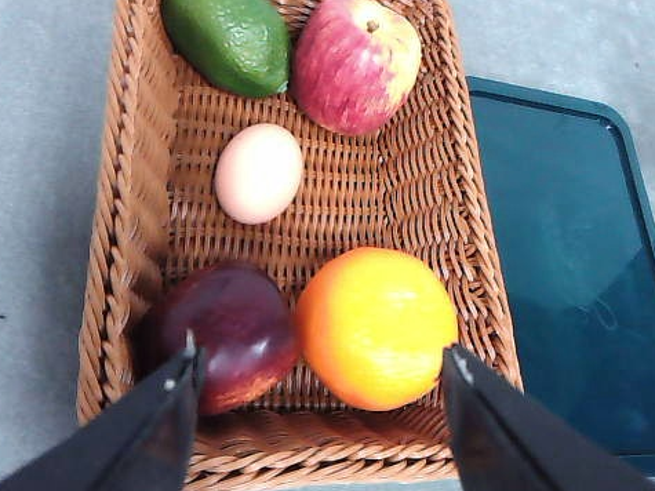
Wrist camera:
If I tell you to grab whichever is farther right in the image, which do you take, the orange near <375, 319> or the egg near <259, 170>? the orange
If the image were wrongly displayed as its mirror image, which way would one look from the orange near <375, 319> to find the egg near <259, 170>, right or left? right
Suppose the picture is drawn on a screen starting at its bottom row. Which shows up first, the egg near <259, 170> or the apple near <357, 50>? the egg
